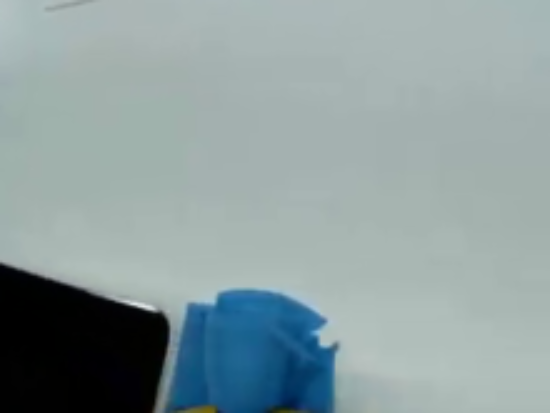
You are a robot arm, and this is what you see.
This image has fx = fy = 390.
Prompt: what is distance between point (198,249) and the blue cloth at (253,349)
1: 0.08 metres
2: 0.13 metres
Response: 2: 0.13 metres

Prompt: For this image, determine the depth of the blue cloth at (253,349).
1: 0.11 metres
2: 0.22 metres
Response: 1: 0.11 metres

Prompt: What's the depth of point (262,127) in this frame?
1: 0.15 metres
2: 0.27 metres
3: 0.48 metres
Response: 2: 0.27 metres

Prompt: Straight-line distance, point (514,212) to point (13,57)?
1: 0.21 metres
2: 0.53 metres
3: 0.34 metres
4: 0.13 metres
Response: 2: 0.53 metres

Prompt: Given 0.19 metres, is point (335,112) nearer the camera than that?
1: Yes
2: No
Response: 2: No

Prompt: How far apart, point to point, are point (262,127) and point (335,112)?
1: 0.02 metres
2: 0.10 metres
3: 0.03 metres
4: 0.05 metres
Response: 4: 0.05 metres

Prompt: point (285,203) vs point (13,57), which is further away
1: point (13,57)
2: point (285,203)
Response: 1: point (13,57)

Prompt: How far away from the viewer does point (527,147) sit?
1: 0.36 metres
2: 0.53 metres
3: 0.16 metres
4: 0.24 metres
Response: 4: 0.24 metres

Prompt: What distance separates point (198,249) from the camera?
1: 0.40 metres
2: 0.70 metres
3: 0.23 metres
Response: 3: 0.23 metres

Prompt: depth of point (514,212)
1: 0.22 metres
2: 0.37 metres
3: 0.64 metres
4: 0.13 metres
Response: 1: 0.22 metres

